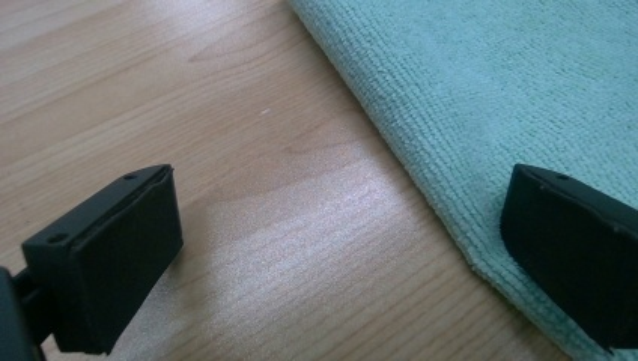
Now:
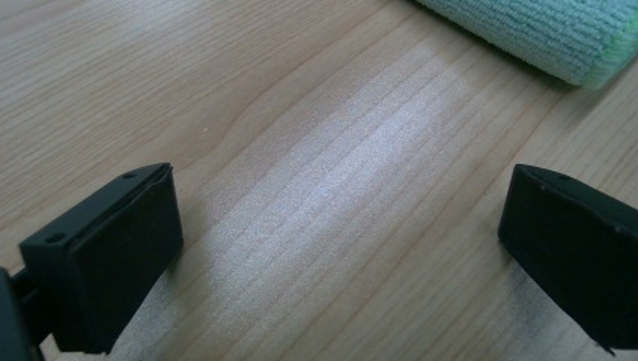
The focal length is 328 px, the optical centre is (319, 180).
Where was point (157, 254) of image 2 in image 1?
on the gripper
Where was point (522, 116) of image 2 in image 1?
out of view
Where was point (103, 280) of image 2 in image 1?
on the gripper
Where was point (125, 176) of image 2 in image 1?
on the gripper
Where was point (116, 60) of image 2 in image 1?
out of view
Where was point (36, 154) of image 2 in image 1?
out of view
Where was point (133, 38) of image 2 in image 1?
out of view
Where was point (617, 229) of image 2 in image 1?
on the gripper
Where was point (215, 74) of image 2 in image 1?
out of view
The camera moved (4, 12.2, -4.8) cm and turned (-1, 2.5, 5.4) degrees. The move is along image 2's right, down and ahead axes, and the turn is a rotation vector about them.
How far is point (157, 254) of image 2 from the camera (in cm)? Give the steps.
Match in image 1: it moves with the camera, so can't triangulate
Depth by eye ≈ 7.4 cm
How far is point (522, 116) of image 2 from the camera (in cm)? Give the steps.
Match in image 1: out of view, so can't triangulate
Depth by eye ≈ 11.4 cm
